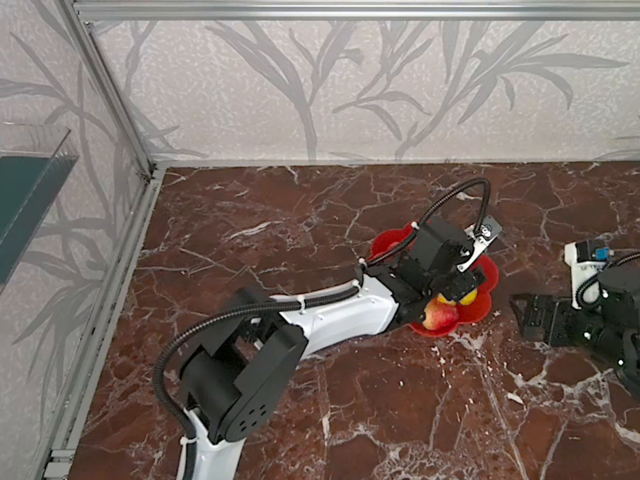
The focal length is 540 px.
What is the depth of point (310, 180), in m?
1.213
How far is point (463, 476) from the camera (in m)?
0.820
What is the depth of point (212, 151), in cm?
125.7
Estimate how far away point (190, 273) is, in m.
1.054
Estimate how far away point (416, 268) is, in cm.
72.4
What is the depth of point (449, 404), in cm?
88.8
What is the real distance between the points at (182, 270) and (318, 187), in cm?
33.6
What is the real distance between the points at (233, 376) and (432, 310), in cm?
47.8
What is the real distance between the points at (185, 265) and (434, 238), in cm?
58.4
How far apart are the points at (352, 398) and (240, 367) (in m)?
0.412
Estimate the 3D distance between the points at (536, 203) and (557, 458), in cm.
52.7
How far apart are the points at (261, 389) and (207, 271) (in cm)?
60.5
